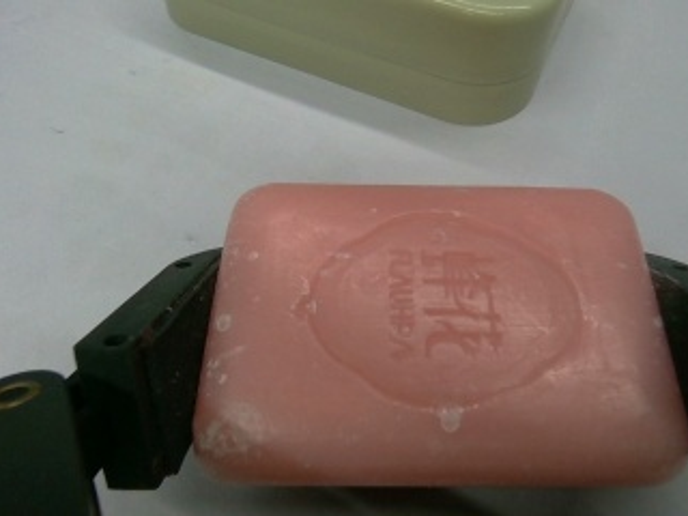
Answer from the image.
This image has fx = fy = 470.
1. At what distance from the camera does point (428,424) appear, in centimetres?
Somewhere near 6.3 centimetres.
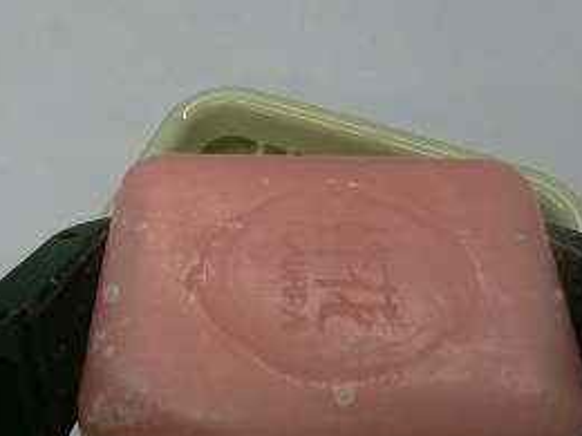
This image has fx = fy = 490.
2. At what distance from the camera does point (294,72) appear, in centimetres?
Somewhere near 19.4 centimetres.
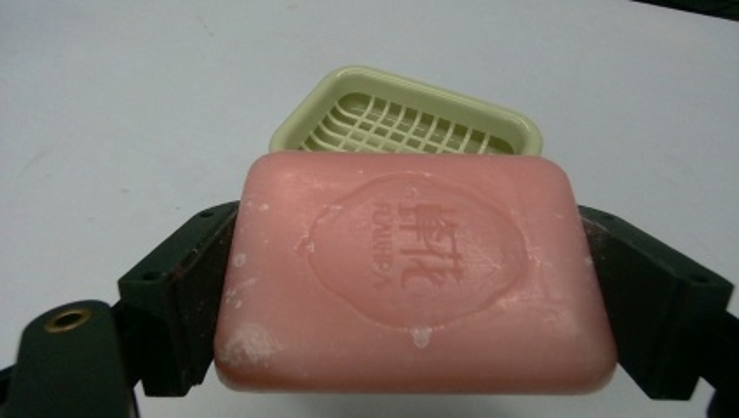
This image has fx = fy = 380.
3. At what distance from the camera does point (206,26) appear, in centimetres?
Somewhere near 30.3 centimetres.
